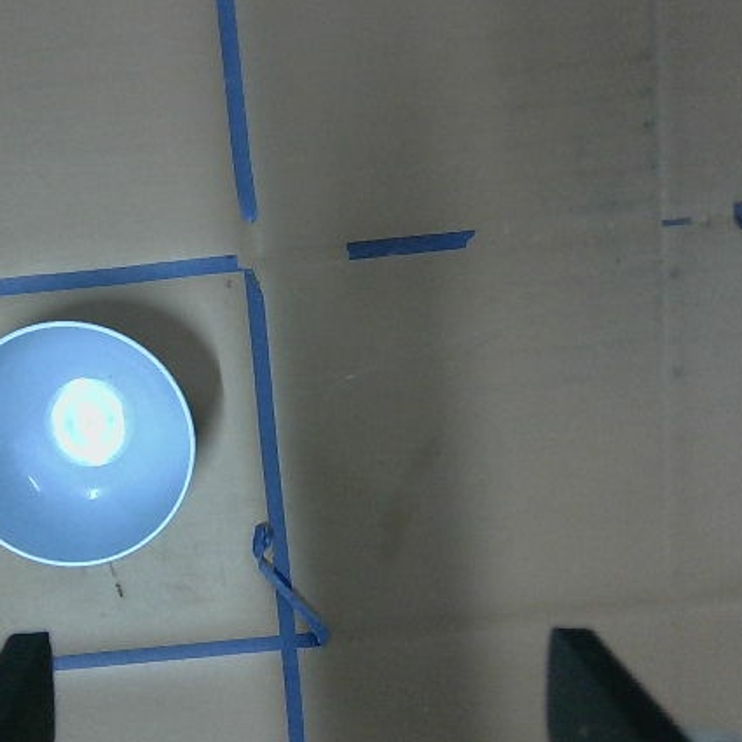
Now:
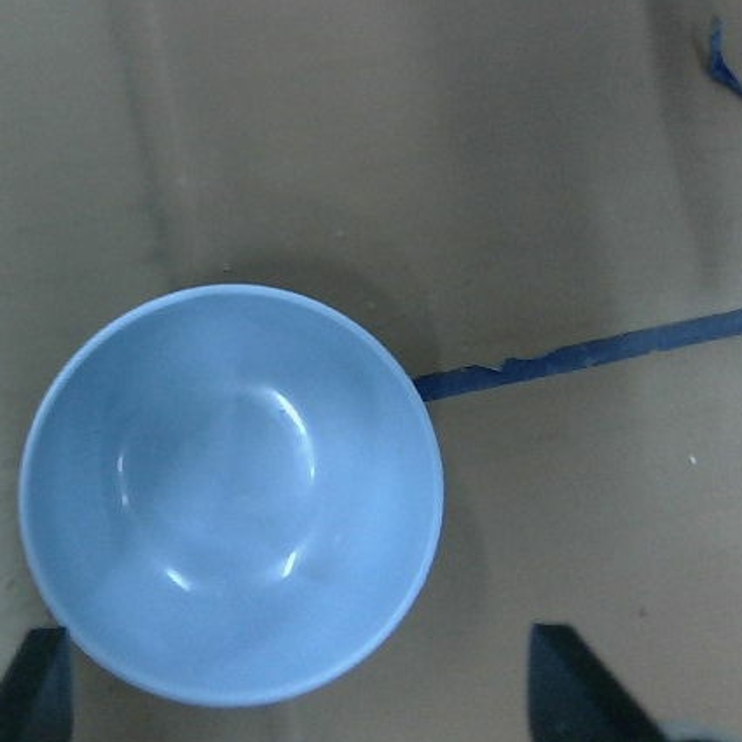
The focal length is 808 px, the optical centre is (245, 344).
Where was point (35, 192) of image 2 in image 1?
[575, 40]
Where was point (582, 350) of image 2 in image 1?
out of view
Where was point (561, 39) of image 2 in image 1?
out of view
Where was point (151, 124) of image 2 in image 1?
[660, 0]
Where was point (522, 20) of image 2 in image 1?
out of view
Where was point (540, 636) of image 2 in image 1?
on the gripper
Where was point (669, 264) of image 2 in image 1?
out of view
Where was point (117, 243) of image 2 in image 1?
[623, 81]
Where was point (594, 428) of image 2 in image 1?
out of view
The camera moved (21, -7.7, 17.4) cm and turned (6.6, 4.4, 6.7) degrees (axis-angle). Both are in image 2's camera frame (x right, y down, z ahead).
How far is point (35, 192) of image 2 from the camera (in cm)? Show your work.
Same point in image 1: (575, 40)
Lens distortion: small
With the camera's turn undone = (575, 40) rotated by (-6.6, -4.4, -6.7) degrees = (464, 118)
Parallax in x = 464 - 35 = 429 px
Pixels from centre = 464 - 245 = 219 px
Depth = (focal length · move right - pixels from centre · move ahead) / parallax = (808 · 21 - 219 · 17.4) / 429 = (16968 - 3810.6) / 429 = 13157.4 / 429 = 30.7 cm
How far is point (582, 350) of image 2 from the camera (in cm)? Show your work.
Same point in image 1: out of view, so can't triangulate
Estimated depth ≈ 32.4 cm
